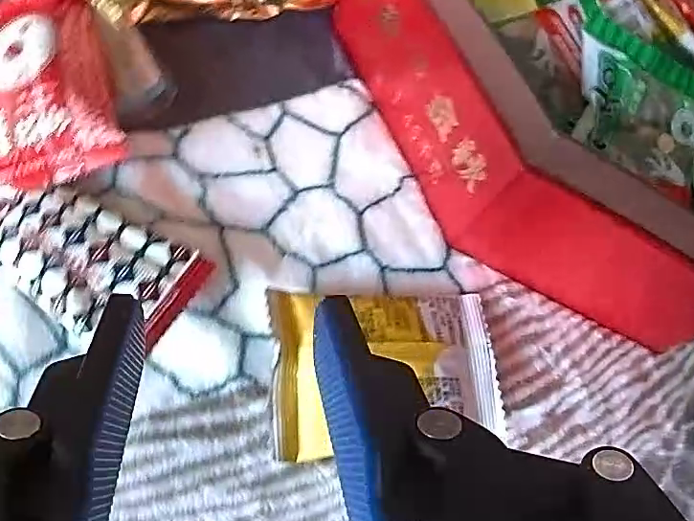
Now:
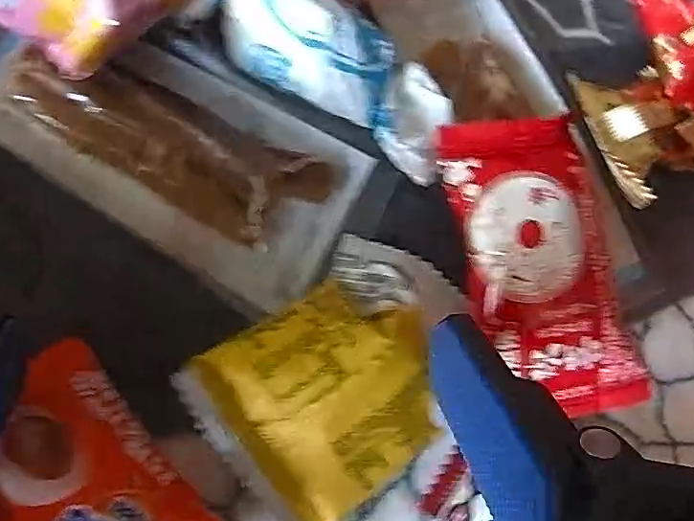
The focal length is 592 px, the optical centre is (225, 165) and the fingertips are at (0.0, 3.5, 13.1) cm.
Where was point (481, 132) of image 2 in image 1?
[6, 3]
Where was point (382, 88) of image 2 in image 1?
out of view
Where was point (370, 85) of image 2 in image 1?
out of view
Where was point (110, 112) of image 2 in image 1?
out of view
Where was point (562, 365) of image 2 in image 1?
[38, 132]
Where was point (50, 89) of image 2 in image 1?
out of view
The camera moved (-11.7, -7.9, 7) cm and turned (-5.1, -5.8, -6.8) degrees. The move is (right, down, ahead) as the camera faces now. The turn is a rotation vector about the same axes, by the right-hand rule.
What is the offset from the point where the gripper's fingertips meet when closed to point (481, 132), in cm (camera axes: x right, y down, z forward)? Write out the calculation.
Same point in image 1: (6, 3)
Lens distortion: too large to triangulate
Depth by eye ≈ 13.6 cm
Right of the camera ≈ 6.3 cm
Down from the camera ≈ -0.8 cm
Offset = (right, down, depth) - fingertips = (6.3, -0.8, 13.6) - (0.0, 3.5, 13.1) = (6.3, -4.3, 0.5) cm
Between the fingers? no
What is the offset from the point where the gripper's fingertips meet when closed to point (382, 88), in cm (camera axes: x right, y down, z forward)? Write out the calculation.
Same point in image 1: out of view, so can't triangulate
Depth by eye ≈ 14.8 cm
Right of the camera = (x - centre x) · depth / focal length = (382 - 225) · 14.8 / 592 = 3.9 cm
Down from the camera = (y - centre y) · depth / focal length = (88 - 165) · 14.8 / 592 = -1.9 cm
Offset = (right, down, depth) - fingertips = (3.9, -1.9, 14.8) - (0.0, 3.5, 13.1) = (3.9, -5.4, 1.7) cm
Between the fingers? no
